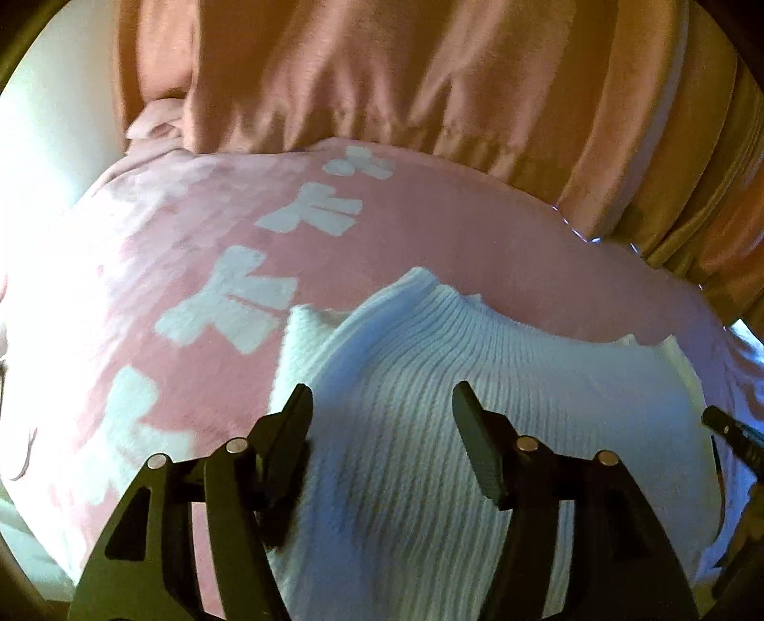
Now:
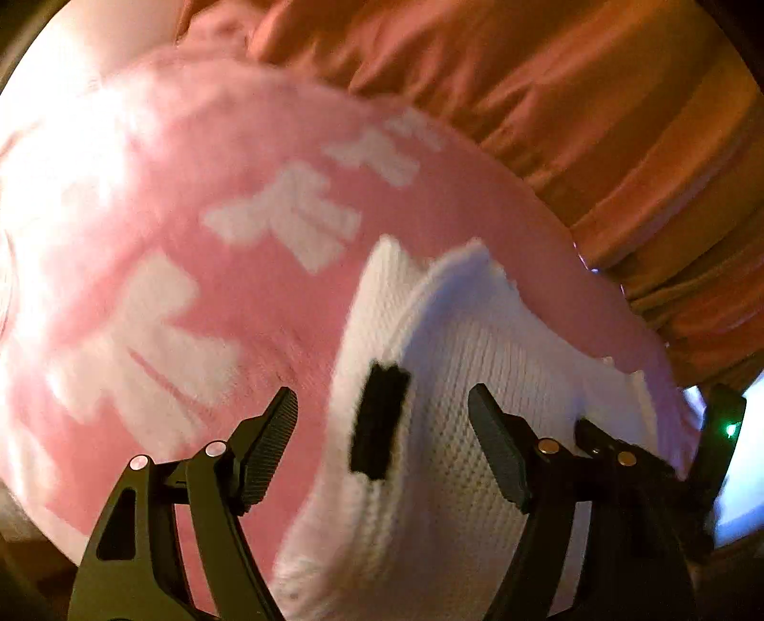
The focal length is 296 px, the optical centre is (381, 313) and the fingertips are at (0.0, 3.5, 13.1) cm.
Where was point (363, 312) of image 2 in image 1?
[285, 382]
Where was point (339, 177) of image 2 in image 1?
[275, 248]
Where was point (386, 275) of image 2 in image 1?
[297, 345]
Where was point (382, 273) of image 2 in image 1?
[294, 343]
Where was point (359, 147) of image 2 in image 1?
[296, 207]
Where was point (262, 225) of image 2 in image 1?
[203, 320]
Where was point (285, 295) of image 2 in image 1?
[225, 380]
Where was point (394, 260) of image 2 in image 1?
[303, 329]
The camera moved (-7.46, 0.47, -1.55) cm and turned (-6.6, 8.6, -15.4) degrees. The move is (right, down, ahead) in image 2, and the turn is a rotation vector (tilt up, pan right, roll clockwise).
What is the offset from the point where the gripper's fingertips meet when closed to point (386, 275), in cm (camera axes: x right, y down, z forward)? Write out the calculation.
In image 1: (297, 345)
Lens distortion: small
Without the rotation = (297, 345) rotated by (6.6, -8.6, 15.4) degrees = (246, 281)
Shift in x = 246 − 386 = -140 px
Pixels from centre = 246 − 381 = -135 px
Depth = (focal length × move right − pixels from centre × move ahead) ÷ shift = (296 × (-7.46) − (-135) × (-1.55)) ÷ (-140) = (-2208.16 − 209.25) ÷ (-140) = -2417.41 ÷ (-140) = 17.3 cm
Right of the camera = (x − centre x) × depth ÷ focal length = (386 − 381) × 17.3 ÷ 296 = 0.3 cm
Down from the camera = (y − centre y) × depth ÷ focal length = (275 − 313) × 17.3 ÷ 296 = -2.2 cm
From the fingertips = (right, down, depth) − fingertips = (0.3, -2.2, 17.3) − (0.0, 3.5, 13.1) = (0.3, -5.7, 4.2) cm
Between the fingers? no
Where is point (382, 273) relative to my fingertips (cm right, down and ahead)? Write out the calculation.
In image 1: (294, 343)
Lens distortion: small
Without the rotation = (294, 343) rotated by (6.6, -8.6, 15.4) degrees = (243, 278)
Shift in x = 243 − 382 = -139 px
Pixels from centre = 243 − 381 = -138 px
Depth = (focal length × move right − pixels from centre × move ahead) ÷ shift = (296 × (-7.46) − (-138) × (-1.55)) ÷ (-139) = (-2208.16 − 213.9) ÷ (-139) = -2422.06 ÷ (-139) = 17.4 cm
Right of the camera = (x − centre x) × depth ÷ focal length = (382 − 381) × 17.4 ÷ 296 = 0.1 cm
Down from the camera = (y − centre y) × depth ÷ focal length = (273 − 313) × 17.4 ÷ 296 = -2.4 cm
From the fingertips = (right, down, depth) − fingertips = (0.1, -2.4, 17.4) − (0.0, 3.5, 13.1) = (0.1, -5.9, 4.3) cm
Between the fingers? no
